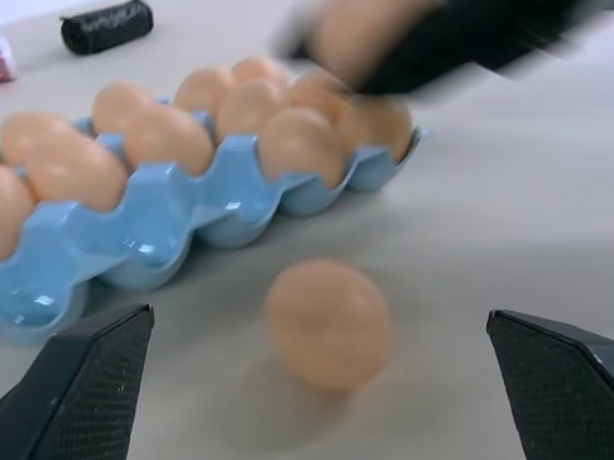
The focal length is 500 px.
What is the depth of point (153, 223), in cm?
22.0
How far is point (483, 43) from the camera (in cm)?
15.2
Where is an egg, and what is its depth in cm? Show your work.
Position in the image: (327, 315)
Opposite edges: (309, 260), (352, 390)
Size in pixels = √((352 − 309)² + (390 − 260)²) = 137 px
Actual size ≈ 4.6 cm
Depth = focal length × actual size / size in pixels = 500 × 4.6 / 137 = 16.8 cm
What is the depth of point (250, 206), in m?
0.23
